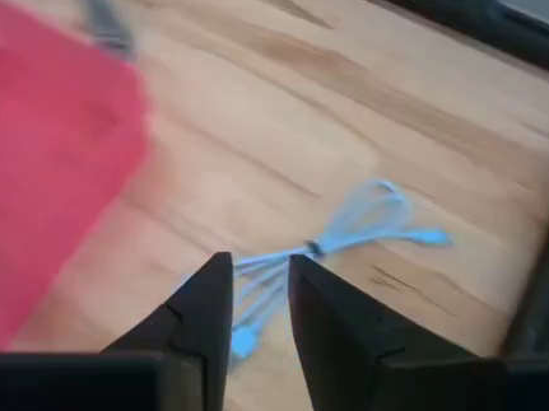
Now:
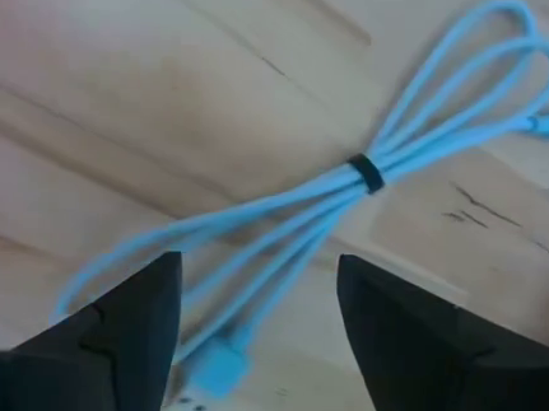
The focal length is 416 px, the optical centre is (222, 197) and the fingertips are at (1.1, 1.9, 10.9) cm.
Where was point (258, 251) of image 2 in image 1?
[260, 283]
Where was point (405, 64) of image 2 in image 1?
[333, 206]
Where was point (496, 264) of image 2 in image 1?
[411, 314]
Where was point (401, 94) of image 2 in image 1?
[331, 218]
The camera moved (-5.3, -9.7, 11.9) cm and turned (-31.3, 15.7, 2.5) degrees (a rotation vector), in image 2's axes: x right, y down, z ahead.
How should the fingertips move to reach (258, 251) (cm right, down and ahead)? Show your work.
Same point in image 1: (260, 283)
Lens distortion: small
With the camera's turn undone = (260, 283) rotated by (31.3, -15.7, -2.5) degrees = (140, 48)
Disparity in y = 48 - 251 = -203 px
Pixels from centre = 48 - 197 = -149 px
Depth = (focal length × move down - pixels from centre × move ahead) / disparity = (416 × (-9.7) - (-149) × 11.9) / (-203) = (-4035.2 - (-1773.1)) / (-203) = -2262.1 / (-203) = 11.1 cm
Right of the camera = (x - centre x) × depth / focal length = (258 - 222) × 11.1 / 416 = 1.0 cm
Down from the camera = (y - centre y) × depth / focal length = (251 - 197) × 11.1 / 416 = 1.4 cm
From the fingertips = (right, down, depth) - fingertips = (1.0, 1.4, 11.1) - (1.1, 1.9, 10.9) = (-0.1, -0.5, 0.2) cm
If I closed now, would that point be between the fingertips? yes
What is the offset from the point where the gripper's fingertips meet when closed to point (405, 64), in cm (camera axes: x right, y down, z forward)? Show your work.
Same point in image 1: (333, 206)
Lens distortion: small
With the camera's turn undone = (333, 206) rotated by (31.3, -15.7, -2.5) degrees = (216, -44)
Disparity in x = 216 - 405 = -189 px
Pixels from centre = 216 - 222 = -6 px
Depth = (focal length × move right - pixels from centre × move ahead) / disparity = (416 × (-5.3) - (-6) × 11.9) / (-189) = (-2204.8 - (-71.4)) / (-189) = -2133.4 / (-189) = 11.3 cm
Right of the camera = (x - centre x) × depth / focal length = (405 - 222) × 11.3 / 416 = 5.0 cm
Down from the camera = (y - centre y) × depth / focal length = (64 - 197) × 11.3 / 416 = -3.6 cm
From the fingertips = (right, down, depth) - fingertips = (5.0, -3.6, 11.3) - (1.1, 1.9, 10.9) = (3.9, -5.5, 0.4) cm
If I closed now, would that point be between the fingertips? no
